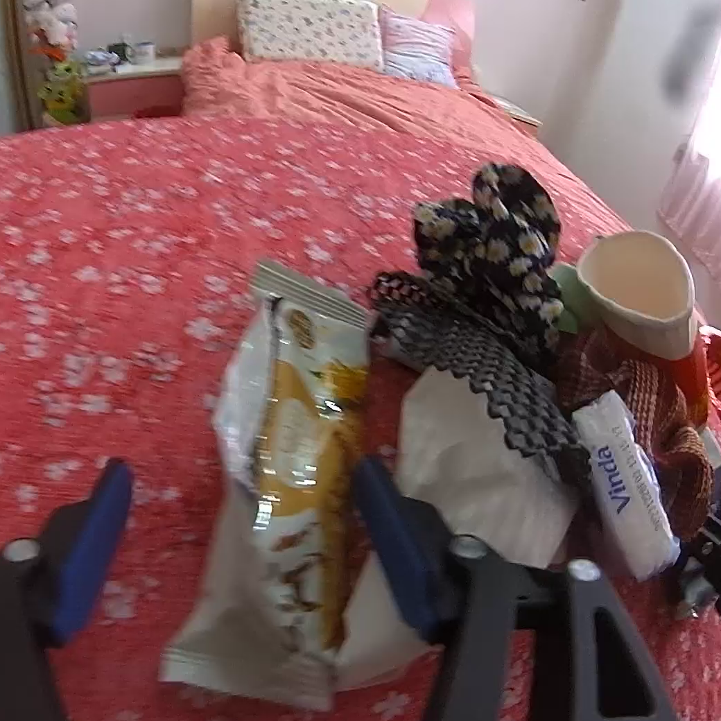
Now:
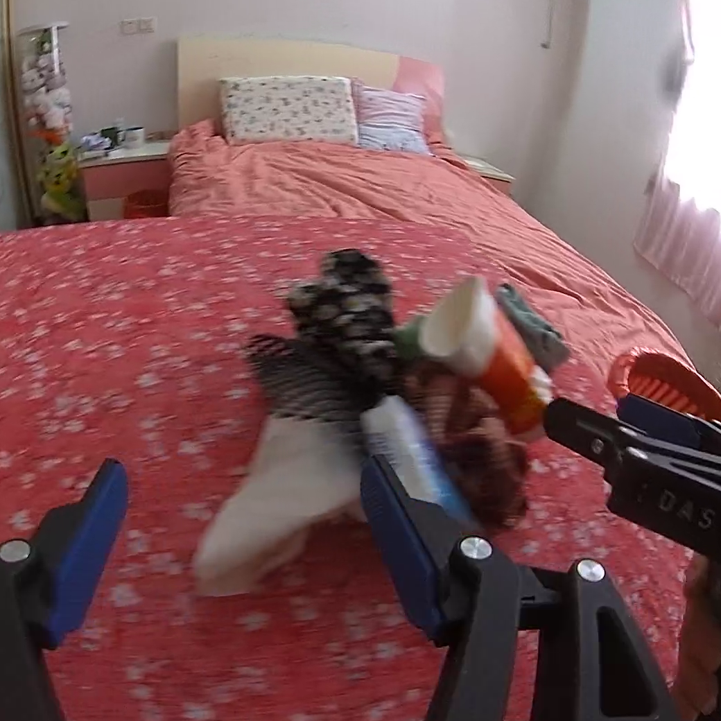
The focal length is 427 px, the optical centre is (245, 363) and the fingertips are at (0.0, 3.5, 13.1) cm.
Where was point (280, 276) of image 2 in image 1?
[358, 193]
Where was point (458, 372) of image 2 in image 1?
[658, 358]
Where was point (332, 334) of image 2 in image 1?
[494, 282]
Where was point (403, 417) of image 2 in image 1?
[627, 425]
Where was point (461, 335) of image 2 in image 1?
[679, 309]
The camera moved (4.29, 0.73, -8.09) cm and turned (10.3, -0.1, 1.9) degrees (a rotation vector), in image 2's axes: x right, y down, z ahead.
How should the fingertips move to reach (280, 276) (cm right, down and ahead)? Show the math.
In image 1: (358, 193)
Lens distortion: too large to triangulate
Depth by eye ≈ 35.6 cm
Right of the camera = (x - centre x) · depth / focal length = (280 - 245) · 35.6 / 427 = 2.9 cm
Down from the camera = (y - centre y) · depth / focal length = (276 - 363) · 35.6 / 427 = -7.3 cm
Offset = (right, down, depth) - fingertips = (2.9, -7.3, 35.6) - (0.0, 3.5, 13.1) = (2.9, -10.8, 22.5) cm
Would closing now pinch that exact spot? no
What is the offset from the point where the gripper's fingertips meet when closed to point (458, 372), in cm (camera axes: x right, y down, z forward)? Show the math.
In image 1: (658, 358)
Lens distortion: too large to triangulate
Depth by eye ≈ 17.2 cm
Right of the camera ≈ 9.4 cm
Down from the camera ≈ 0.4 cm
Offset = (right, down, depth) - fingertips = (9.4, 0.4, 17.2) - (0.0, 3.5, 13.1) = (9.4, -3.1, 4.1) cm
Would closing now pinch that exact spot? no
